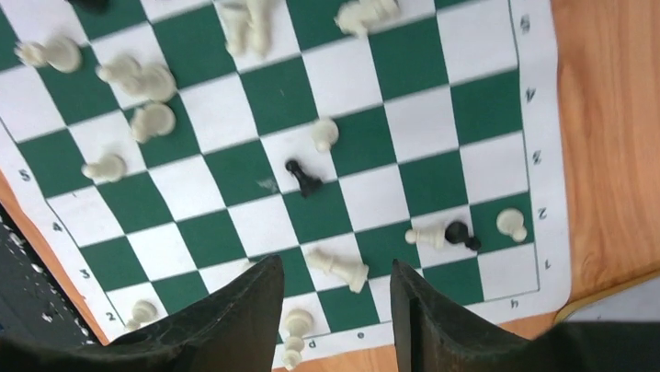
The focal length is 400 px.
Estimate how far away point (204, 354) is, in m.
0.069
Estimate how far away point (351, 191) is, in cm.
24.4
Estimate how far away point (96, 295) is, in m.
0.281
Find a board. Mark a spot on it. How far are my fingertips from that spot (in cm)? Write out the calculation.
Where the fingertips would meet: pixel (335, 266), depth ≈ 14.9 cm
Board: pixel (434, 91), depth ≈ 21.9 cm
Forward = object depth − fingertip depth = 21.9 − 14.9 = 7.0 cm
Right of the fingertips ≈ 5.2 cm
Down from the fingertips ≈ -8.8 cm
Straight-line distance = √(forward² + right² + down²) = √(7.0² + 5.2² + (-8.8)²) = 12.4 cm
